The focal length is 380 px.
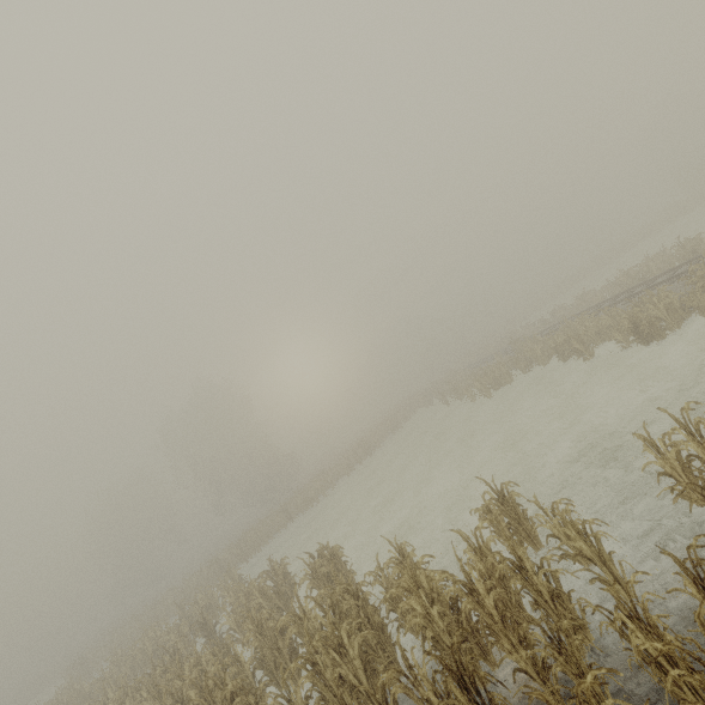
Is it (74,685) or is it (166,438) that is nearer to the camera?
(74,685)

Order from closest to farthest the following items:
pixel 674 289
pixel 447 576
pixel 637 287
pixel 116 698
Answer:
pixel 447 576
pixel 116 698
pixel 674 289
pixel 637 287

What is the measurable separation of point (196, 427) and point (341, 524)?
34.7m

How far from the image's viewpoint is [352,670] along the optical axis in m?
6.20

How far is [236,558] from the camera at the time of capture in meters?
30.1

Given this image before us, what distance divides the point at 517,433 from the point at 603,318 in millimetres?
7083

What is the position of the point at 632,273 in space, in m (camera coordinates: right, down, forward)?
(16.48, -4.60, 22.52)

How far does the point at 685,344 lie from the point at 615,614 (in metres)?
12.7

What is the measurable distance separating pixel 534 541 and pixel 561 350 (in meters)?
14.1

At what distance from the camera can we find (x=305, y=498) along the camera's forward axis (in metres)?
32.5

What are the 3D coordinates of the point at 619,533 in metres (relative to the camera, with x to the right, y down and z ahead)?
(4.77, 3.24, 6.79)

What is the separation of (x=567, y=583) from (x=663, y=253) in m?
25.2

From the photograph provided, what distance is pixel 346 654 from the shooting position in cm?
624

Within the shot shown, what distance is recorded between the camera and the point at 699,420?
536 cm

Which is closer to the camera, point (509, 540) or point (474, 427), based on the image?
point (509, 540)

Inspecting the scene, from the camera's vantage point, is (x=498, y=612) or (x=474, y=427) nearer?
(x=498, y=612)

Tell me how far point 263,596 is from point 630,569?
1126cm

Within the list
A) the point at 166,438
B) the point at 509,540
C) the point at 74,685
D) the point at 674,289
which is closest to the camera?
the point at 509,540

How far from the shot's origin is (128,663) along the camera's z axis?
62.6ft

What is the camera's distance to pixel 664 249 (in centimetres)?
2366
